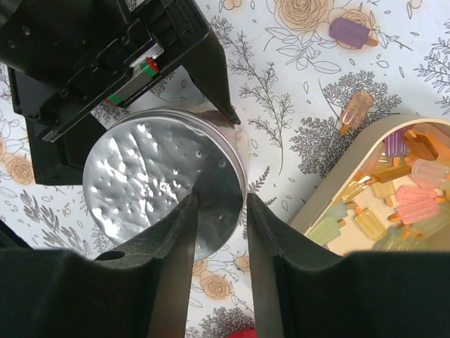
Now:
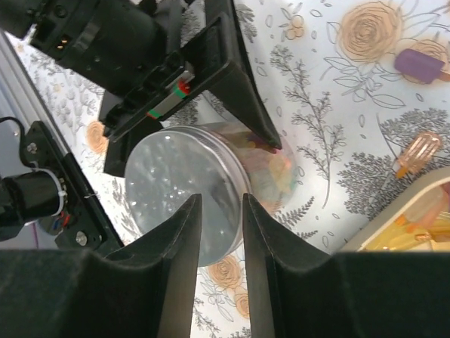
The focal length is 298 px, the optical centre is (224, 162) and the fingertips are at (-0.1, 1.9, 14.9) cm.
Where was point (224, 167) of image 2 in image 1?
[223, 151]
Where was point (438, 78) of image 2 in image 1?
[365, 43]
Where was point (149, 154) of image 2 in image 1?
[115, 149]
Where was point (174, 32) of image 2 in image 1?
out of view
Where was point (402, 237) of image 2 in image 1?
[352, 186]
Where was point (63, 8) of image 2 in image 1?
out of view
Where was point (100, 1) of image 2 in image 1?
out of view
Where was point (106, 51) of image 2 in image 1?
[38, 21]
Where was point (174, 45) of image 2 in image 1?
[126, 14]
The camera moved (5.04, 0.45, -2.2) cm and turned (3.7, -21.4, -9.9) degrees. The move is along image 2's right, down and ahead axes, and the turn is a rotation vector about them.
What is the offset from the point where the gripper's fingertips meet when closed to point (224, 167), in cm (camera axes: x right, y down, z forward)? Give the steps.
In image 1: (223, 151)
Lens distortion: small
Without the rotation = (223, 151) rotated by (-3.7, 21.4, 9.9) degrees = (339, 180)
Disparity in x = 339 - 224 = 115 px
Pixels from centre = 339 - 224 = 115 px
Depth = (focal length * move right - pixels from centre * move ahead) / disparity = (298 * 5.04 - 115 * (-2.2)) / 115 = (1501.92 - (-253)) / 115 = 1754.92 / 115 = 15.3 cm
Right of the camera = (x - centre x) * depth / focal length = (224 - 224) * 15.3 / 298 = 0.0 cm
Down from the camera = (y - centre y) * depth / focal length = (167 - 162) * 15.3 / 298 = 0.3 cm
Offset = (right, down, depth) - fingertips = (0.0, 0.3, 15.3) - (-0.1, 1.9, 14.9) = (0.1, -1.6, 0.4) cm
Would the fingertips close on that exact spot? maybe
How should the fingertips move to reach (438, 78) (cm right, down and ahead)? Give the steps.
In image 1: (365, 43)
Lens distortion: small
Without the rotation = (365, 43) rotated by (-3.7, 21.4, 9.9) degrees = (559, 75)
Disparity in x = 559 - 438 = 121 px
Pixels from centre = 559 - 224 = 335 px
Depth = (focal length * move right - pixels from centre * move ahead) / disparity = (298 * 5.04 - 335 * (-2.2)) / 121 = (1501.92 - (-737)) / 121 = 2238.92 / 121 = 18.5 cm
Right of the camera: about 13.5 cm
Down from the camera: about -5.3 cm
Offset = (right, down, depth) - fingertips = (13.5, -5.3, 18.5) - (-0.1, 1.9, 14.9) = (13.6, -7.2, 3.6) cm
Would the fingertips close on that exact spot? no
